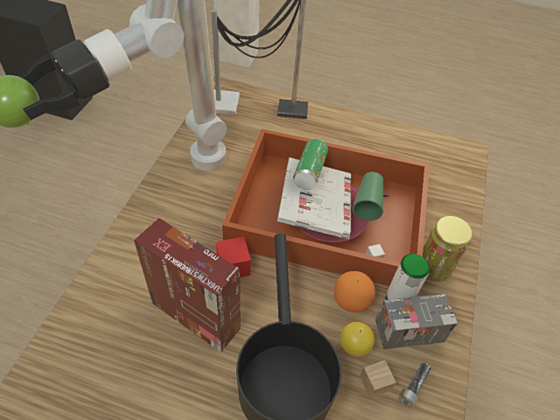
Along the camera's viewing axis, the can at pixel (409, 277) is 890 millimetres out.
Seen from the camera, the cube at pixel (235, 254) lies at a depth of 981 millimetres.
Measured from the camera, the pot at pixel (287, 363) is 904 millimetres away.
The camera's distance to the spot at (426, 88) comes out to 2586 millimetres.
From the camera's viewpoint, the closer of the spot at (547, 57) and the bolt at pixel (414, 387) is the bolt at pixel (414, 387).
The spot at (425, 344) appears at a camera distance of 945 millimetres.
